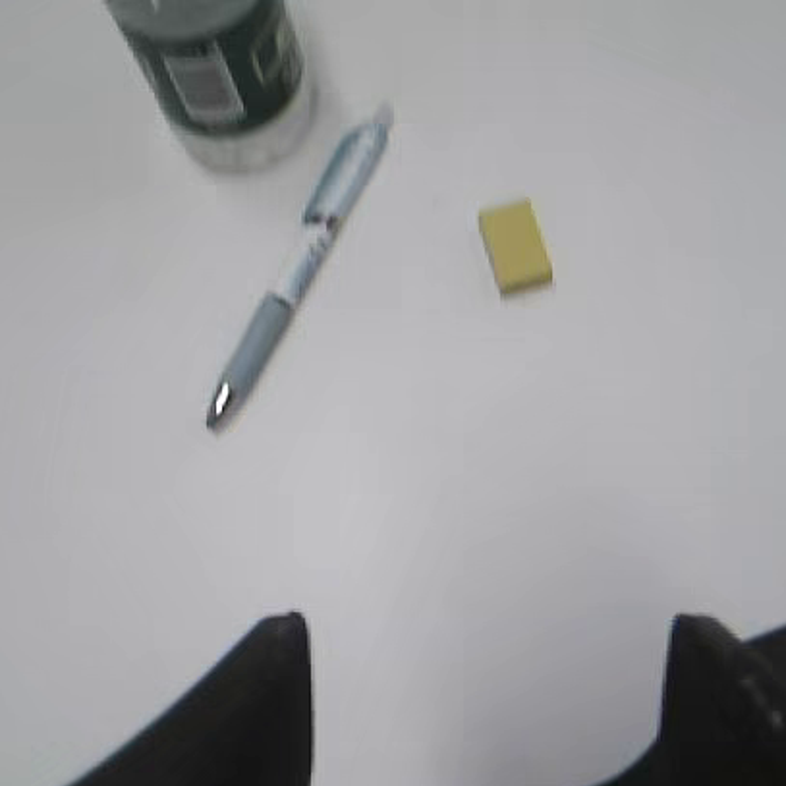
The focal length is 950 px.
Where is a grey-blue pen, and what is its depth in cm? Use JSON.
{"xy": [358, 155], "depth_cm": 38.4}
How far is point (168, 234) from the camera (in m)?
0.381
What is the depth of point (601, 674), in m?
0.325
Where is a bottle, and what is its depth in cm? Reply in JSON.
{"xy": [221, 62], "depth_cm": 32.6}
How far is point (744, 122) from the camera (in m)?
0.386
